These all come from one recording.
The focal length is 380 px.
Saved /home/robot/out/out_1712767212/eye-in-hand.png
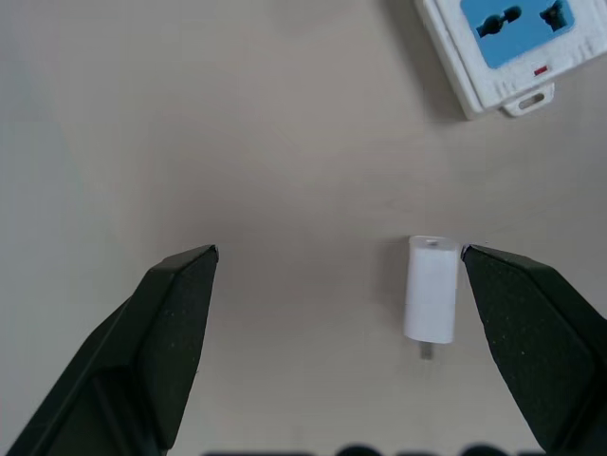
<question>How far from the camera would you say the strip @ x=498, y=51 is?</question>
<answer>around 14.4 cm</answer>
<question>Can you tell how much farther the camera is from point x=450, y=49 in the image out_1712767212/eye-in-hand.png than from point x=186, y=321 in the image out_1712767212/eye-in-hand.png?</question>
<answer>around 7.2 cm</answer>
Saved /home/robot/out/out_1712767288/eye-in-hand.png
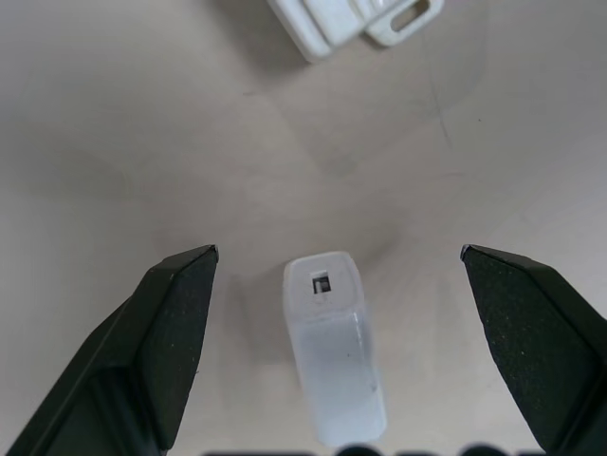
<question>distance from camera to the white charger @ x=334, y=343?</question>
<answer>around 9.0 cm</answer>
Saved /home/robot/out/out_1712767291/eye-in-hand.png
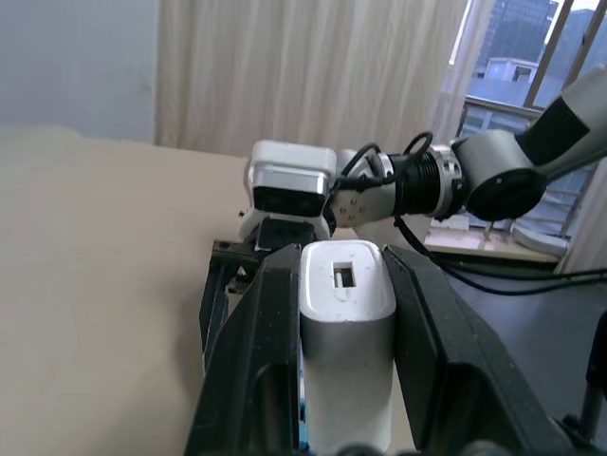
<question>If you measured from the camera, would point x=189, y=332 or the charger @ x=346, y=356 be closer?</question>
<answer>the charger @ x=346, y=356</answer>
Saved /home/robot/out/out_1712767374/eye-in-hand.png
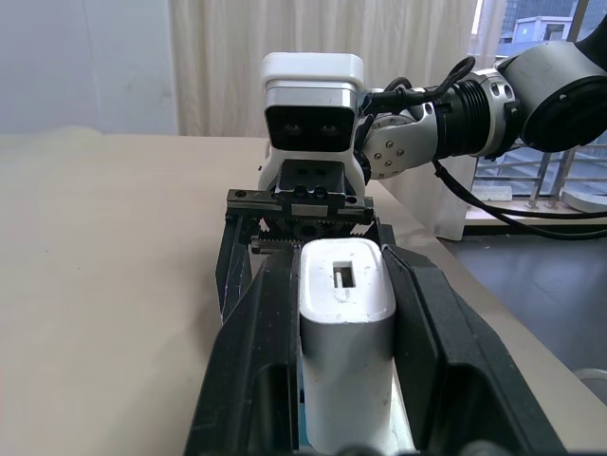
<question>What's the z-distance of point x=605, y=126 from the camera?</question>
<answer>around 26.0 cm</answer>
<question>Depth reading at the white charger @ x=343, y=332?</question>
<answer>around 7.9 cm</answer>
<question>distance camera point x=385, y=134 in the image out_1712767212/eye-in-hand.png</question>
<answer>around 18.9 cm</answer>
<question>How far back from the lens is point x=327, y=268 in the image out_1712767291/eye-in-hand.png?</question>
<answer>around 9.2 cm</answer>
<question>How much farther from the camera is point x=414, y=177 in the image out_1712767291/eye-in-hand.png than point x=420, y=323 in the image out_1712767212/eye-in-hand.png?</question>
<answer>14.4 cm</answer>
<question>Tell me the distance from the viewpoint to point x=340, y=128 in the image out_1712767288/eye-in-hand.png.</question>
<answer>around 10.7 cm</answer>
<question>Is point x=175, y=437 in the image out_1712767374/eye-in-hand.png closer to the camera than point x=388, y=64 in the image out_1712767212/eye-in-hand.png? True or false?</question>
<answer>true</answer>
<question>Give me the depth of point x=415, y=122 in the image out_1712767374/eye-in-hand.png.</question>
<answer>around 26.5 cm</answer>
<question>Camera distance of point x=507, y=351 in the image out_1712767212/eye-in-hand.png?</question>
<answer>around 8.3 cm</answer>
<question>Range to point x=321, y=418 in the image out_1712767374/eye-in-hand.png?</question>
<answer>around 9.5 cm</answer>
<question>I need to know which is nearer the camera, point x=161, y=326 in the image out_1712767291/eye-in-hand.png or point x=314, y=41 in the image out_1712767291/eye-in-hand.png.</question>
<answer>point x=161, y=326 in the image out_1712767291/eye-in-hand.png</answer>
